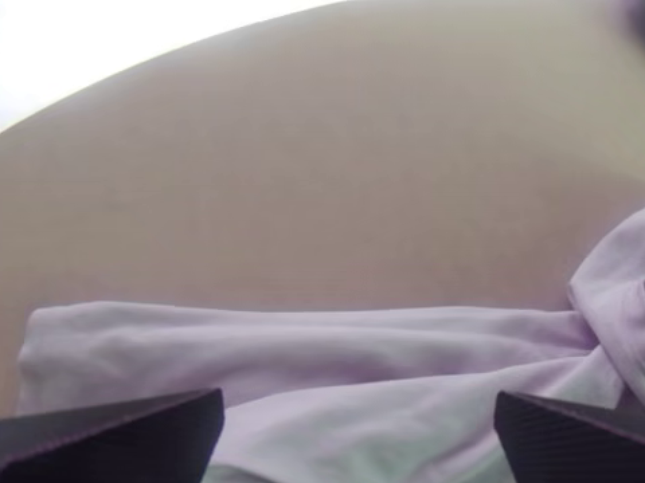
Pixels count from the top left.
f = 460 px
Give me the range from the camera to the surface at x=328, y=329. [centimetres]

~25.6 cm.

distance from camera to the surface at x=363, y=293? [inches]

~11.9 in.

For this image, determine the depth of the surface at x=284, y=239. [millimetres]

~319 mm.

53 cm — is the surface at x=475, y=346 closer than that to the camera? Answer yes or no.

Yes.

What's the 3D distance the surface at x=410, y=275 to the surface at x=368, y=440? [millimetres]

~140 mm.

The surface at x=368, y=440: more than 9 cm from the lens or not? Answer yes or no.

Yes.

